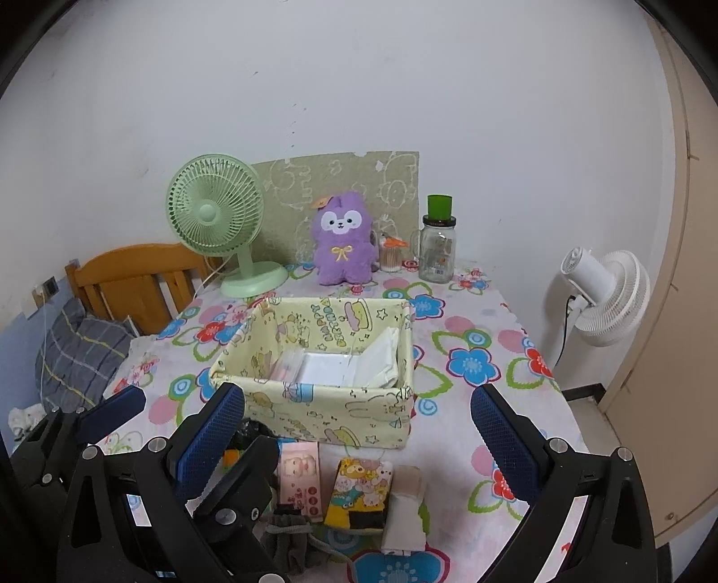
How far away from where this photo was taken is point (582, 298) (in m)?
0.56

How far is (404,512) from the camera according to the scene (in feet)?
0.63

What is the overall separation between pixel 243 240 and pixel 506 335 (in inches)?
20.88

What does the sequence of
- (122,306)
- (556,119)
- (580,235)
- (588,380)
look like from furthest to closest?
(588,380) → (122,306) → (580,235) → (556,119)

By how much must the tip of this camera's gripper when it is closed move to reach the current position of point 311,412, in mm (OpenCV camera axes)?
(-44, 61, 112)

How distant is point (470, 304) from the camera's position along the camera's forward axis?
51.1cm

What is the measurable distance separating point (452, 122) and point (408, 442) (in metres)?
0.67

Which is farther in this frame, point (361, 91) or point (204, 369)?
point (361, 91)

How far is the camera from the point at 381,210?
0.66m

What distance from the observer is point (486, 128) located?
20.77 inches

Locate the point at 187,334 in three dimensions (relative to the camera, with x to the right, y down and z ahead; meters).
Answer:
(-0.339, 0.055, 0.480)

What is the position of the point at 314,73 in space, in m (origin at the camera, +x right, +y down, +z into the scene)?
(-0.102, -0.564, 0.485)

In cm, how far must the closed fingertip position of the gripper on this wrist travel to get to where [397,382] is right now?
15.3

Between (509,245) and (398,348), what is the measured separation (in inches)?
22.53

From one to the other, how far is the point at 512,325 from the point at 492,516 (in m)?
0.34

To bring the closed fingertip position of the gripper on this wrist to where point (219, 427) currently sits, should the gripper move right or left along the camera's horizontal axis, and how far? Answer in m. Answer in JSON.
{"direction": "left", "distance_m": 0.051}

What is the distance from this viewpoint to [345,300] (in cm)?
35.3

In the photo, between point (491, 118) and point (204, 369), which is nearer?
point (204, 369)

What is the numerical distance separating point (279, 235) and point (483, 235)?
551 mm

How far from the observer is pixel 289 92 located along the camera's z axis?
511mm

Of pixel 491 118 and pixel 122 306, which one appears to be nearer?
pixel 491 118

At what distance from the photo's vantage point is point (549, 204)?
0.60 metres

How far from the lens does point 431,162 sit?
1.945 feet

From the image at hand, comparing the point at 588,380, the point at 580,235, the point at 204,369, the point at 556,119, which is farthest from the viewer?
the point at 588,380

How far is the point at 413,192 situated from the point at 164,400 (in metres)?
0.68

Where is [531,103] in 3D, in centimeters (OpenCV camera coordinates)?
(46.0, -53.4, 46.6)

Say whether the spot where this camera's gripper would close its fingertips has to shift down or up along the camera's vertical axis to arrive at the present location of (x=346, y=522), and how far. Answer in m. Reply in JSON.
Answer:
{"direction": "down", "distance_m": 0.146}
